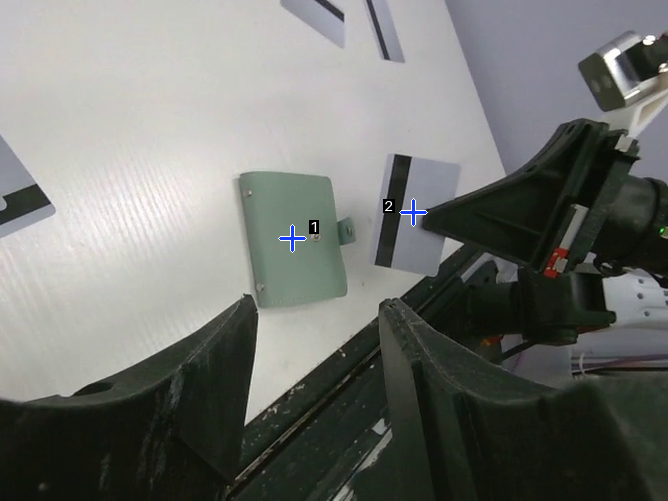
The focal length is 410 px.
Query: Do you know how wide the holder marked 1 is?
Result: About 8.8 cm
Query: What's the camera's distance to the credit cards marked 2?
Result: About 30.1 cm
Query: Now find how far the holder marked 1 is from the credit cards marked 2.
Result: About 9.4 cm
